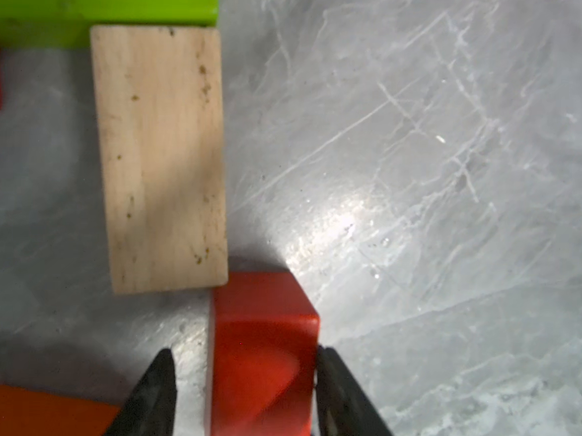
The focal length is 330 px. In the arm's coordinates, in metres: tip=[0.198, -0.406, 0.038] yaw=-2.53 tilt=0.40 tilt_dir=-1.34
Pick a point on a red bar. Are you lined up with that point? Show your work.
Red bar: pixel (260, 372)
Going straight down, the gripper lands at: (256, 364)
Offset right in the image ≈ -0.001 m
Offset up in the image ≈ 0.004 m
Image right, in the arm's axes = (cos(yaw), sin(yaw)) = (cos(-2.53), sin(-2.53)) = (-0.819, -0.574)
Image up, in the arm's axes = (-sin(yaw), cos(yaw)) = (0.574, -0.819)
Move = offset right × image right + offset up × image up = -0.001 × (-0.819, -0.574) + 0.004 × (0.574, -0.819) = (0.003, -0.003) m
Target = tip + move = (0.198, -0.406) + (0.003, -0.003) = (0.201, -0.409) m
Length of the move = √(0.003² + (-0.003)²) = 0.004 m
Lined up (within 0.02 m)? 0.004 < 0.02, so yes
